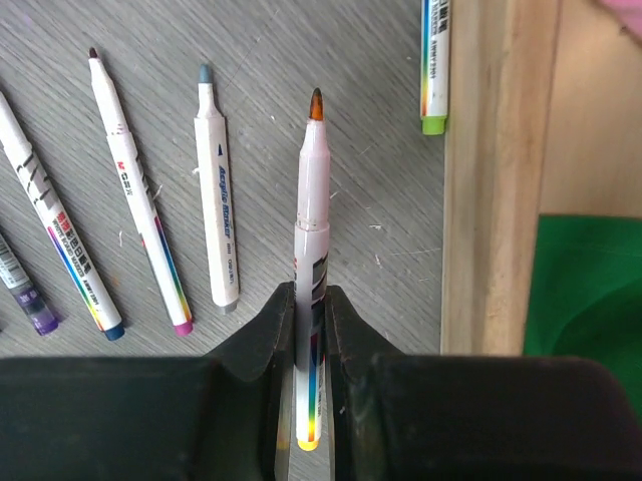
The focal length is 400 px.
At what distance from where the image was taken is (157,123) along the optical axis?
0.169 meters

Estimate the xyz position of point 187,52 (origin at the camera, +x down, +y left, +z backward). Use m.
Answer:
(-0.078, 0.052, -0.159)

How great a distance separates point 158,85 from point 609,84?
18.7cm

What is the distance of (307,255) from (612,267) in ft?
0.528

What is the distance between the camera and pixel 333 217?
186 millimetres

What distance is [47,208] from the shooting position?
172mm

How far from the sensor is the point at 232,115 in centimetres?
16.9

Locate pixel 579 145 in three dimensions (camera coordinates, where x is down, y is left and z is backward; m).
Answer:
(-0.044, -0.116, -0.172)

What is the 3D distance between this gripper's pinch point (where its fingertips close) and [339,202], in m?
0.052

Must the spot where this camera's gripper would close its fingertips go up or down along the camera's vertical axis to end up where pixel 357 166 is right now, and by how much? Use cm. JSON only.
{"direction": "up", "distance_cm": 5.3}

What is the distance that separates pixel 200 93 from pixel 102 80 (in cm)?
3.9

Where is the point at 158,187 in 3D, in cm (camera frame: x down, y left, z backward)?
(-2.6, 7.1, -17.9)

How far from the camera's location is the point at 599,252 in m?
0.186

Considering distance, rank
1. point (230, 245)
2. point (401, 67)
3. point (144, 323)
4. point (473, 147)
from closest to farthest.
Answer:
1. point (473, 147)
2. point (401, 67)
3. point (230, 245)
4. point (144, 323)

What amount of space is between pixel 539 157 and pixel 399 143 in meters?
0.062

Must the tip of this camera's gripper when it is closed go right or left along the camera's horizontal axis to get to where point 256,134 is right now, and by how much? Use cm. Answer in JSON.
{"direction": "left", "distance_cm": 2.4}

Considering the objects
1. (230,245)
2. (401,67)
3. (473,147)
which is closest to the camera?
(473,147)

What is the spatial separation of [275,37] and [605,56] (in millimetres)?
134

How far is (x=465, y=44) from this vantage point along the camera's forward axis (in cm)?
14.1

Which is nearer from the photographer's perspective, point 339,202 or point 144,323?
point 339,202

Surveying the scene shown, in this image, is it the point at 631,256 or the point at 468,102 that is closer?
the point at 468,102

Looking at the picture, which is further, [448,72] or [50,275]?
[50,275]

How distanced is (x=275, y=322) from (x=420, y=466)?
7.5cm

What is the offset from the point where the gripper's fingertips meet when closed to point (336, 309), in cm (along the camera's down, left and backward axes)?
(0.0, -0.8, 3.7)

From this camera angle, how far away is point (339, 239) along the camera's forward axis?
19.1cm

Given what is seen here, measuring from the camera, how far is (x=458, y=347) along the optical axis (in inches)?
7.21

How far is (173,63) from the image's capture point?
0.526 ft
